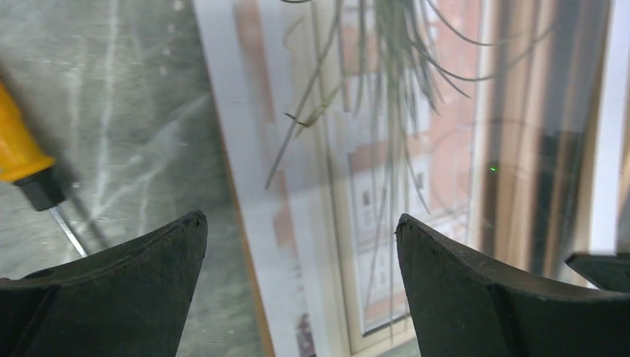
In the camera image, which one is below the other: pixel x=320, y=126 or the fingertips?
The fingertips.

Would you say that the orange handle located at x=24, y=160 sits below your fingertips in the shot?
No.

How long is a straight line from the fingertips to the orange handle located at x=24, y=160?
4.5 in.

